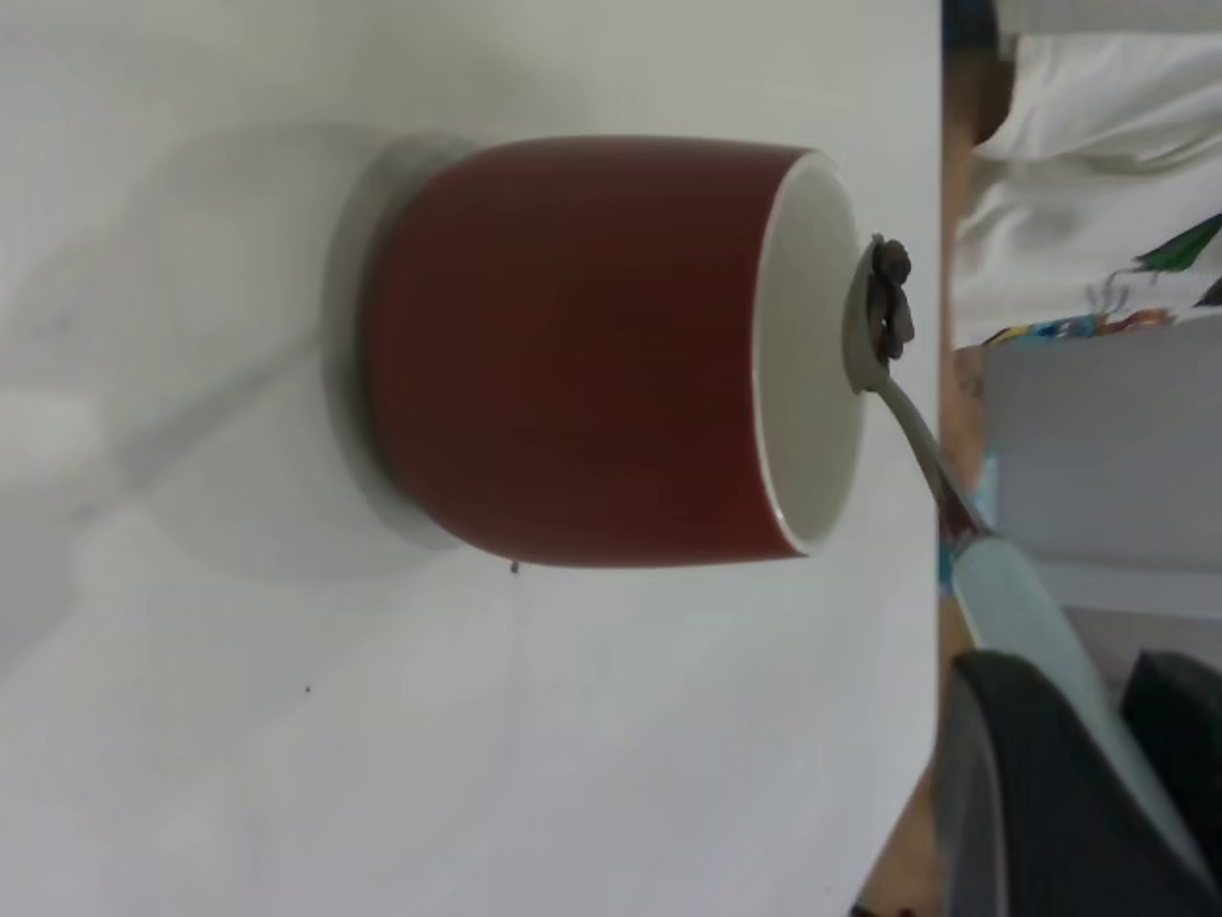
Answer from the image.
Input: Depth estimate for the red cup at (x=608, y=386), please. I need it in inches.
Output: Roughly 8.1 inches from the viewpoint.
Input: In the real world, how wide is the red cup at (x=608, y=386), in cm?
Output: 10.1 centimeters or so.
